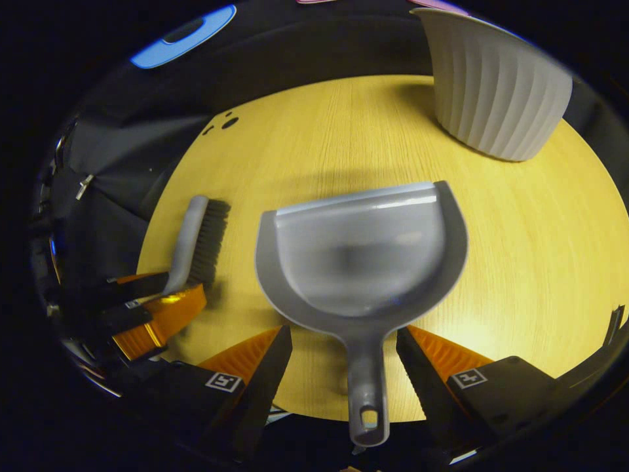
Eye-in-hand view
How far is point 462,290 from where the picture was taken?
Somewhere near 6.0 inches.
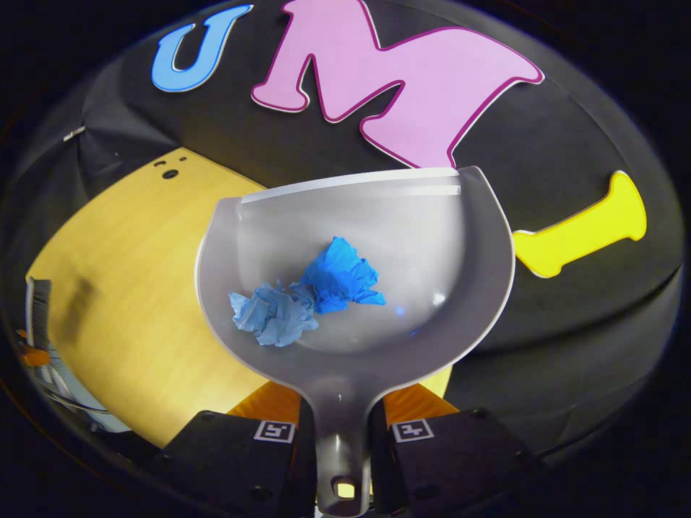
How far is the dustpan @ 378,230 from where the picture was taken?
Somewhere near 6.1 inches.
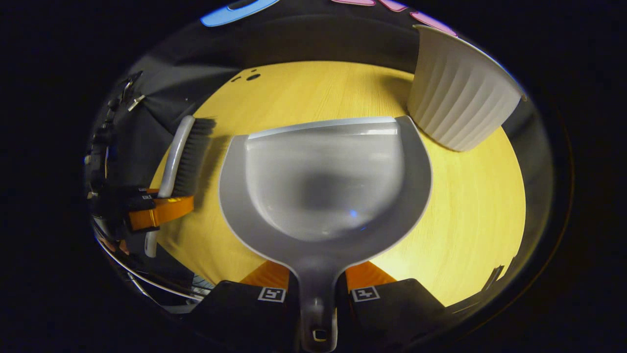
How far is point 223,271 from where the picture was taken?
Somewhere near 6.8 inches.
